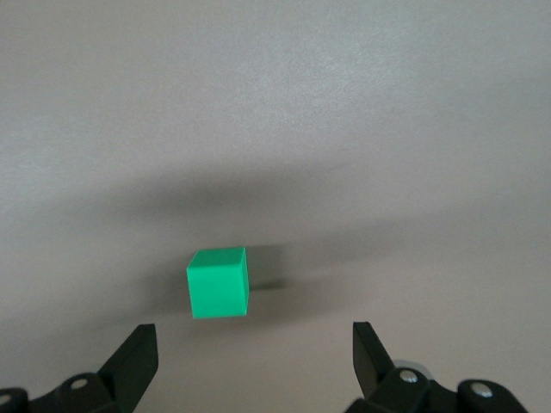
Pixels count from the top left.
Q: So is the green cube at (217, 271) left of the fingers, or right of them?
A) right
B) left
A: B
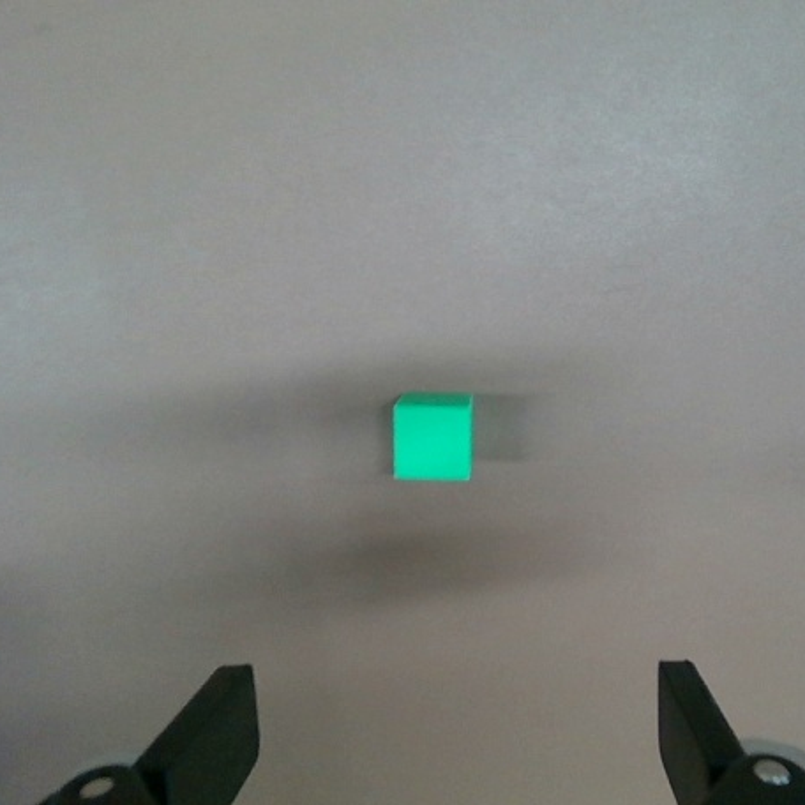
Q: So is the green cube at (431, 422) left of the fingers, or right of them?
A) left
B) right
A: A
